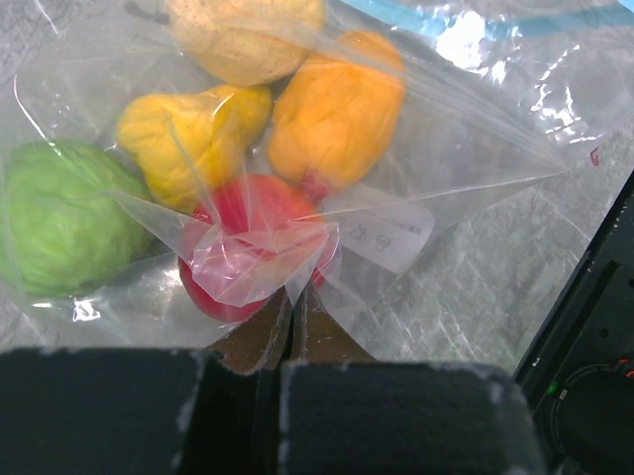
The yellow fruit seen at [193, 139] is placed, relative to the orange-yellow fruit seen at [337, 113], to the left in this shot.
To get to the spot where the yellow fruit seen at [193, 139] is, the red apple seen at [253, 233] should go, by the camera's axes, 3.0cm left, 4.5cm up and 0.9cm forward.
For the orange-yellow fruit seen at [337, 113] versus the red apple in the camera frame, the vertical direction is up.
